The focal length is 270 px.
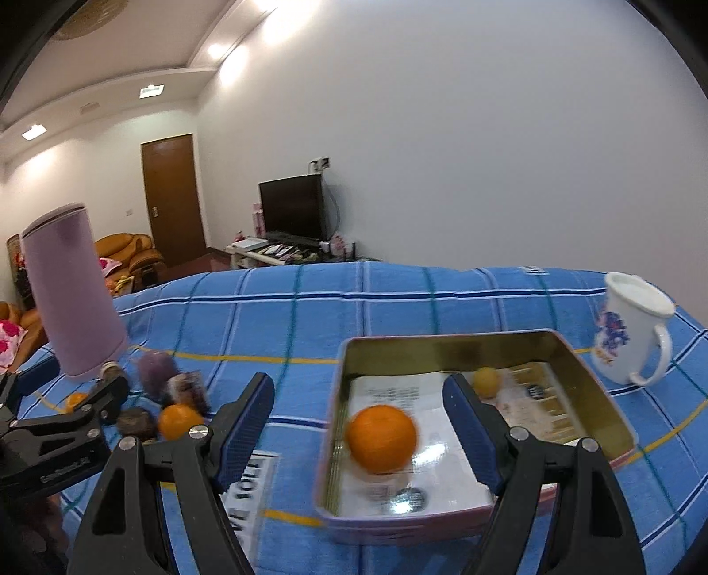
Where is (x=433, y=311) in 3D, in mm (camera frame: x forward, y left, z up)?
(289, -83, -7)

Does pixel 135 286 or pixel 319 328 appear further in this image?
pixel 135 286

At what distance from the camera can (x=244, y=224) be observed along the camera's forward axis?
9.108 feet

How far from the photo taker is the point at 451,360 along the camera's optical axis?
23.1 centimetres

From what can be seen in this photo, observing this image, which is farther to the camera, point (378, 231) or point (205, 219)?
point (205, 219)

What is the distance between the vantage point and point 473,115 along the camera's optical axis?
920 mm

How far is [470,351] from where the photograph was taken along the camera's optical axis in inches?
8.86

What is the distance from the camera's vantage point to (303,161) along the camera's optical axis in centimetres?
177.9

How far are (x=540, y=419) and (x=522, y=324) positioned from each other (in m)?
0.126

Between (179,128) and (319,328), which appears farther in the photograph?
(179,128)

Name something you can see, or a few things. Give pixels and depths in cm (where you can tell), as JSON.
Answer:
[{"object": "metal tin", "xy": [588, 380]}, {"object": "small yellow fruit", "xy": [486, 380], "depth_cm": 20.0}, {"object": "white label", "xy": [245, 491], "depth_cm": 13.8}, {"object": "white mug", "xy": [631, 328]}]

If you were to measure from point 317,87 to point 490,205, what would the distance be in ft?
4.620

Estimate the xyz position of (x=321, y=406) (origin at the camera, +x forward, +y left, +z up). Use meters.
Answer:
(0.215, 0.030, -0.085)

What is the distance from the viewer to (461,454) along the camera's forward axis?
16.1 centimetres

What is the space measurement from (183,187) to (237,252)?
8.221 ft

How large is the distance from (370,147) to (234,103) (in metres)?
2.131

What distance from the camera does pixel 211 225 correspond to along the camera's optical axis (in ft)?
11.928

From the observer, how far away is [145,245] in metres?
2.737
